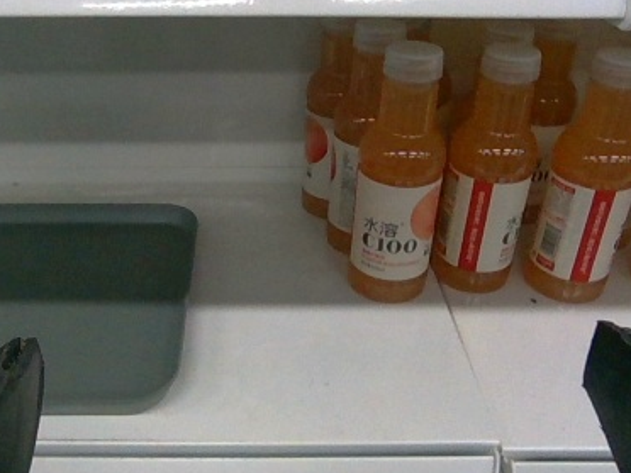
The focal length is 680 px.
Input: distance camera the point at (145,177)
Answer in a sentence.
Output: From the lens, the point at (145,177) is about 67.1 cm away.
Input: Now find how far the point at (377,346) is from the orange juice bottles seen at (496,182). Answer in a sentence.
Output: Going straight from the orange juice bottles seen at (496,182) to the point at (377,346) covers 14.6 cm.
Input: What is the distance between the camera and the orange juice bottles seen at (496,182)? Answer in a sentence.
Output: The orange juice bottles seen at (496,182) lies at roughly 50.0 cm from the camera.
